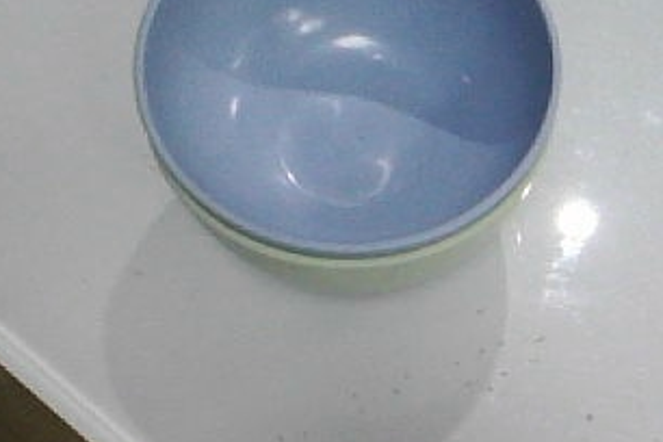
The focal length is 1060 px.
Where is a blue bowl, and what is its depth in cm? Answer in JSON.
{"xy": [345, 53], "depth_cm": 40.1}
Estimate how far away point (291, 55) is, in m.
0.394
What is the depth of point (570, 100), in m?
0.428
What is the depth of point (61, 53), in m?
0.434
